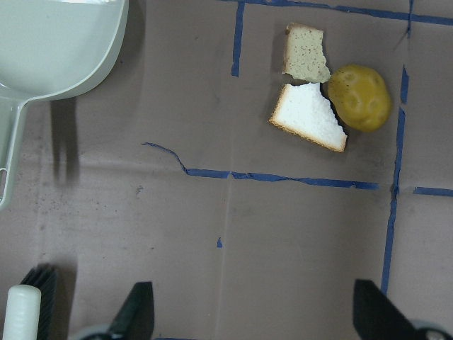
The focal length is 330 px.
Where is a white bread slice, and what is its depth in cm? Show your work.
Location: (302, 113)
Endpoints: (305, 137), (322, 96)
Apparent size = sqrt((322 - 305)^2 + (137 - 96)^2) = 44 px
True size ≈ 5.9 cm
Depth = focal length * true size / apparent size = 330 * 5.9 / 44 = 44.3 cm
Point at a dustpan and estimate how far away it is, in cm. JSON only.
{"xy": [60, 45], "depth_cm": 43.6}
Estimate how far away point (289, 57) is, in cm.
43.6
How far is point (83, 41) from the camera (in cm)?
43.6
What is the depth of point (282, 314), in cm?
46.4
